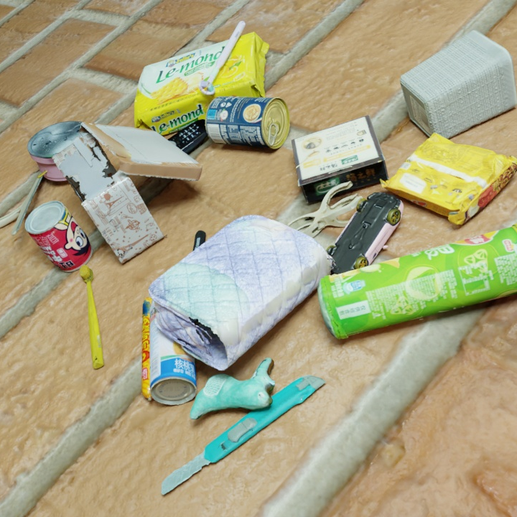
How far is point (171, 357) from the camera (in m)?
0.759
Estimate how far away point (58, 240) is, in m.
0.950
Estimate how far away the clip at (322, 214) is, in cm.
85.5
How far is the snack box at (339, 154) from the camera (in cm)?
88.6
